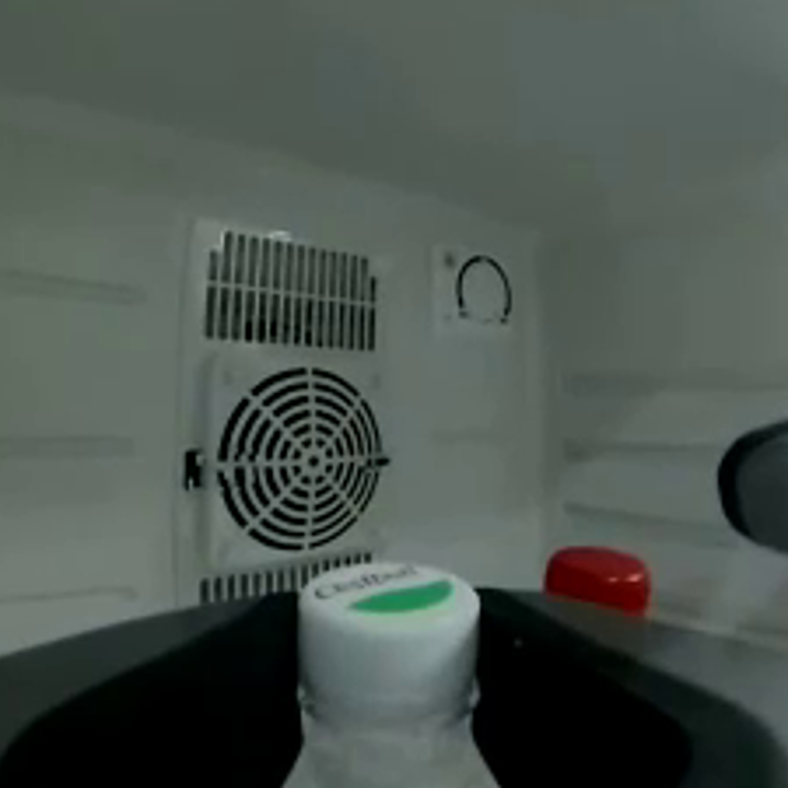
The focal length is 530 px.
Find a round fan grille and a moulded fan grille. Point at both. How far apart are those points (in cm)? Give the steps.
Round fan grille: pixel (302, 446), depth: about 21.8 cm
Moulded fan grille: pixel (271, 292), depth: about 22.4 cm
Gap in the image plane: about 6.7 cm
Depth gap = 22.4 - 21.8 = 0.6 cm
Total distance = sqrt(gap in the image plane^2 + depth gap^2) = sqrt(6.7^2 + 0.6^2) = 6.7 cm
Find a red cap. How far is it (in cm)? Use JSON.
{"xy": [604, 576], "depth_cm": 13.6}
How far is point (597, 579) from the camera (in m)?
0.136
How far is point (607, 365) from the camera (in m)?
0.300
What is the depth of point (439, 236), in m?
0.280
